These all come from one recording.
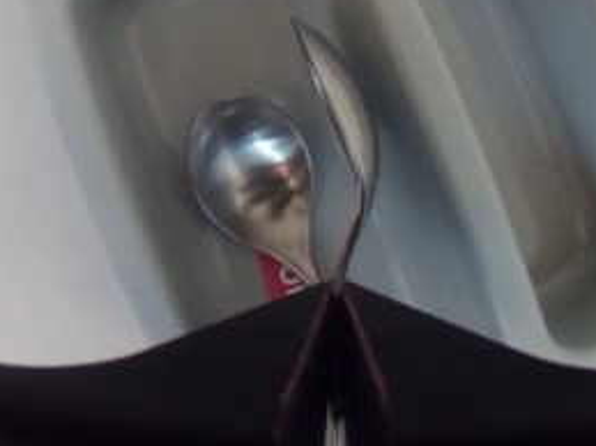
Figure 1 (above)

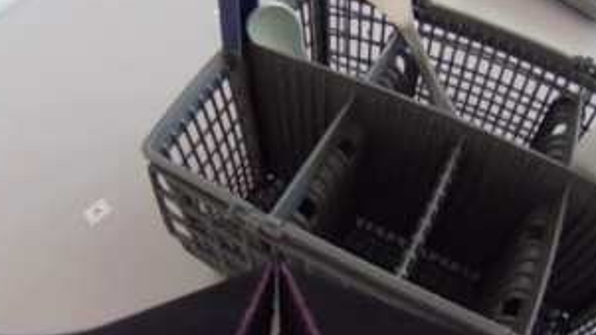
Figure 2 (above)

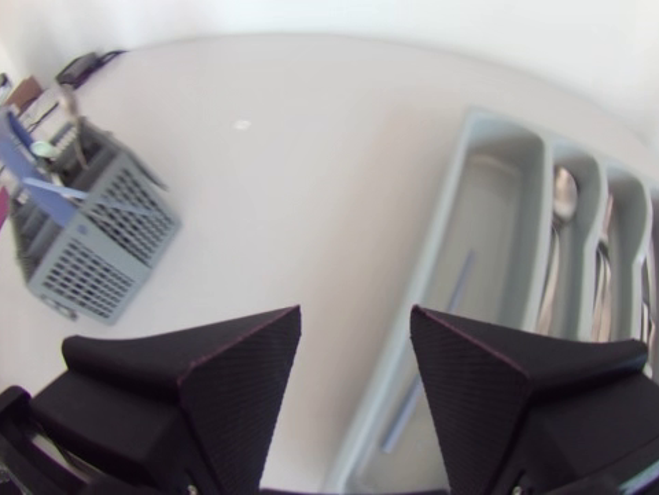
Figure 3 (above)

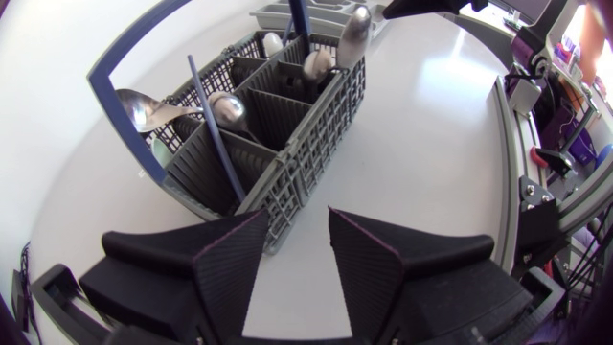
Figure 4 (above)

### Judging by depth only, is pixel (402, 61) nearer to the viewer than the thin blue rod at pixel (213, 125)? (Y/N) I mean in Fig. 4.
N.

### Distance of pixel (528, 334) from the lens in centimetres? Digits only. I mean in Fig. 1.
10.1

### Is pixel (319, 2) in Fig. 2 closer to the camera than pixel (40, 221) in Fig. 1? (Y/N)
N.

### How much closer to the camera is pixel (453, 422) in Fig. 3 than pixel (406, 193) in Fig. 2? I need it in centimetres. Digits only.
14.3

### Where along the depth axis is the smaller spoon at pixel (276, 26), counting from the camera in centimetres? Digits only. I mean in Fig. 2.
21.5

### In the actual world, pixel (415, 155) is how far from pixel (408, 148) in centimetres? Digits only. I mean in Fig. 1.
0.2

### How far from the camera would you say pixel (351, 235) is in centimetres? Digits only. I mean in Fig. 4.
7.7

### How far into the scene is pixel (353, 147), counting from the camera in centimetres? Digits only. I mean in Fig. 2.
21.3

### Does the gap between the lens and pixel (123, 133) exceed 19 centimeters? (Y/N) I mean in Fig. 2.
Y.

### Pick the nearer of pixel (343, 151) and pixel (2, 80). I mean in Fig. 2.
pixel (343, 151)

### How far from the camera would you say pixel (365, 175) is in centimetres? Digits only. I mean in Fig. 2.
23.6

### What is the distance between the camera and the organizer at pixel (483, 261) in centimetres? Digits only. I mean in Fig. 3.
24.4

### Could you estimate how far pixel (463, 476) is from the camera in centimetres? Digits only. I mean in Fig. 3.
7.0

